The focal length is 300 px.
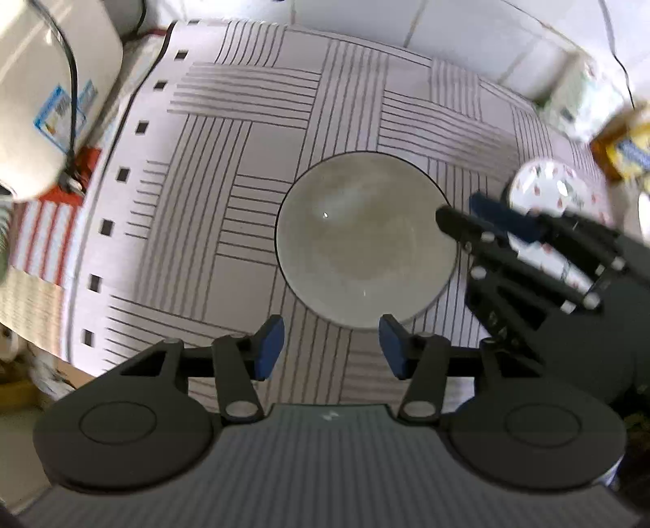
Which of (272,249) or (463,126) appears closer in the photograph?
(272,249)

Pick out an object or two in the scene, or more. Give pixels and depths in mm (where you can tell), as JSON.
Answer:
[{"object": "striped counter mat", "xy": [228, 171], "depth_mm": 268}, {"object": "yellow box", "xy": [626, 150]}]

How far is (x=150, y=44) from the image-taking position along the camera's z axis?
284 mm

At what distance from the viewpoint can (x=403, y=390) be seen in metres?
0.251

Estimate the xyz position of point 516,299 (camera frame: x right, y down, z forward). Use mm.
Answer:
(74, 18, 102)

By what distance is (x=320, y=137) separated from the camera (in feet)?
0.930

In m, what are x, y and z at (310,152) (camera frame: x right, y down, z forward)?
(-0.017, -0.098, 0.280)

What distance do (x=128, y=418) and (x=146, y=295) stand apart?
0.228 meters

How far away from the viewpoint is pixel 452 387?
0.839ft

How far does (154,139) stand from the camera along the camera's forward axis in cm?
26.4

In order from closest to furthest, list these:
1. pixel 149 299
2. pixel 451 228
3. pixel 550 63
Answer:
pixel 451 228, pixel 149 299, pixel 550 63

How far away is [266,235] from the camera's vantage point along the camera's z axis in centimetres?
26.2

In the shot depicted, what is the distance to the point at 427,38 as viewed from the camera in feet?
0.991

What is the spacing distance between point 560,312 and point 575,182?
0.968 feet

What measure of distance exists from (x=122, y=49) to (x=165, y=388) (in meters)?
0.417

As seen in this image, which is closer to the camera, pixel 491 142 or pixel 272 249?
pixel 272 249

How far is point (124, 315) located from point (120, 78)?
0.296 m

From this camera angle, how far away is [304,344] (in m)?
0.249
